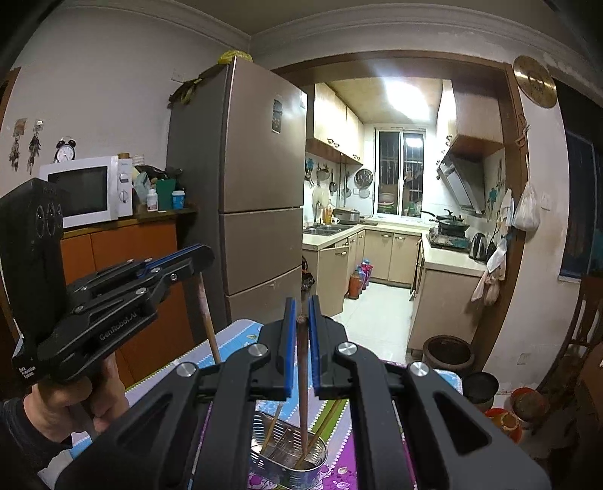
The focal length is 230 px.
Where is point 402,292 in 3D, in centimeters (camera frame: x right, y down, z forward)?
(129.9, 56.2, 277.3)

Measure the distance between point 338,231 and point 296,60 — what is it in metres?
1.707

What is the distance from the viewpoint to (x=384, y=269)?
2.988 meters

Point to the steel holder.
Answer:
(288, 449)

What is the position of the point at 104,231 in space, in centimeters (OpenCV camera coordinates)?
(-73.7, -6.5, 62.2)

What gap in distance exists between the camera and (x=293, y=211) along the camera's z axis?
122.3 cm

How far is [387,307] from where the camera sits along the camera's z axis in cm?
240.1

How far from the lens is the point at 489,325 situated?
1.064 m

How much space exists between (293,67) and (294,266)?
1365 mm

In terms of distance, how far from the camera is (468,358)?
1.070 m

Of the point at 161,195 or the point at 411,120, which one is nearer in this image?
the point at 161,195

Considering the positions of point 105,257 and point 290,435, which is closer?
point 290,435

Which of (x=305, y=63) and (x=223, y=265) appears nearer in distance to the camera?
(x=223, y=265)

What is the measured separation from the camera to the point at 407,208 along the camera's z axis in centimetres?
319.9

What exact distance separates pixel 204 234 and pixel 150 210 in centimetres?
27.2

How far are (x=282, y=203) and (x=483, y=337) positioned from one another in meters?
1.551

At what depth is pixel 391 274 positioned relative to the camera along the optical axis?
296.4 cm

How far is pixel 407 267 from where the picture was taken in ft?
9.231
